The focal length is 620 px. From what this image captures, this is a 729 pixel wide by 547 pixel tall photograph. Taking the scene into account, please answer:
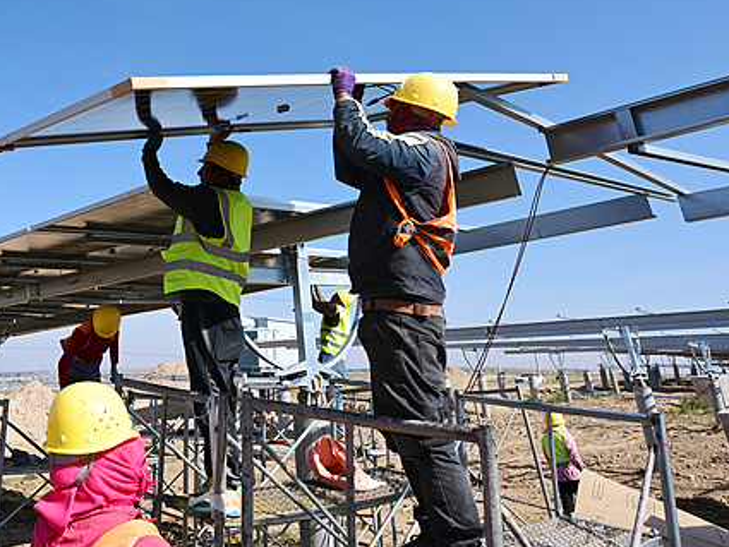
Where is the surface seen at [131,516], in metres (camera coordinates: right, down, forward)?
(-0.96, 0.99, 2.50)

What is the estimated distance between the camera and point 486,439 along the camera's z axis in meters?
2.17

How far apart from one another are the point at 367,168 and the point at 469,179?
9.84ft

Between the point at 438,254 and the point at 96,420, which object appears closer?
the point at 96,420

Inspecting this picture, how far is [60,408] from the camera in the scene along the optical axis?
98.2 inches

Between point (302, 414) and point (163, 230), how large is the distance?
4.09m

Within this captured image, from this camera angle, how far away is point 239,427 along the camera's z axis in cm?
362

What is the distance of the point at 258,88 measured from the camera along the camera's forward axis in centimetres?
353

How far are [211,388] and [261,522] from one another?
97 cm

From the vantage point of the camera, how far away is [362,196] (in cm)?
317

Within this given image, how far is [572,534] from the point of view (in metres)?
4.10

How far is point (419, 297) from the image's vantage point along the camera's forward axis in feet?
9.56

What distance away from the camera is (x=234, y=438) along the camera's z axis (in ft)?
12.5

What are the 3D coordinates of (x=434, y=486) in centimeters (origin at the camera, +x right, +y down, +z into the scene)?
(29, 91, 279)

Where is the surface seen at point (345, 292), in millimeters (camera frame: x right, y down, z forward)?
(-332, 272, 9580)

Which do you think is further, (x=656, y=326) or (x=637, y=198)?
(x=656, y=326)

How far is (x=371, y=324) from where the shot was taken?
9.63 feet

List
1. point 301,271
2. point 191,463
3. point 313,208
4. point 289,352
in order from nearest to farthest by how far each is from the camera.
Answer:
point 191,463 < point 313,208 < point 301,271 < point 289,352

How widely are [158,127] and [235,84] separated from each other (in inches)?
45.7

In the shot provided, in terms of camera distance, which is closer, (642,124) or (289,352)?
(642,124)

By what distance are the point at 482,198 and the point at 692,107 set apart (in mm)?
1712

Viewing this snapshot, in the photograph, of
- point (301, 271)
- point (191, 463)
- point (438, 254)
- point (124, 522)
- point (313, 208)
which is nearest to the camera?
point (124, 522)

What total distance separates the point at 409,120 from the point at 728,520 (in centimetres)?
993
